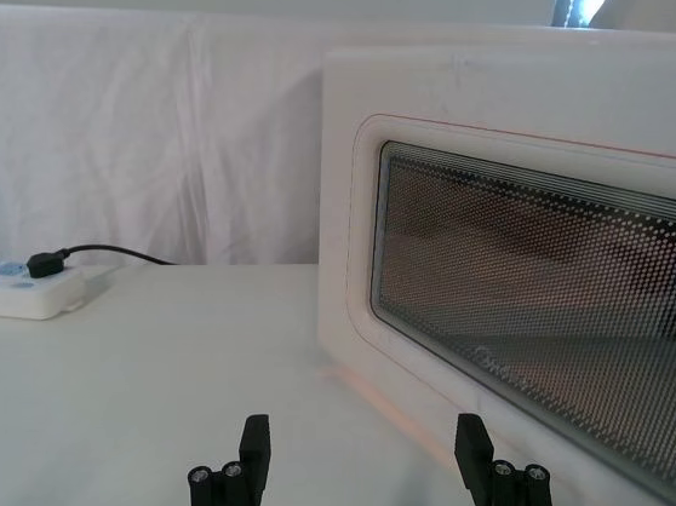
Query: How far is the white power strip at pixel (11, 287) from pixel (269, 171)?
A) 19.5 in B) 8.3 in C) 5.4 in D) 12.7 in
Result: D) 12.7 in
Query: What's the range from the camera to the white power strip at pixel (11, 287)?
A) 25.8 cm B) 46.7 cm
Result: B) 46.7 cm
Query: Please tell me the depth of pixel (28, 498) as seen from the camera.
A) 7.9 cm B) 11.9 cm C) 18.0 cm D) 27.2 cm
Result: D) 27.2 cm
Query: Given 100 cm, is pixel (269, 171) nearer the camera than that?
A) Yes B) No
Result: A) Yes
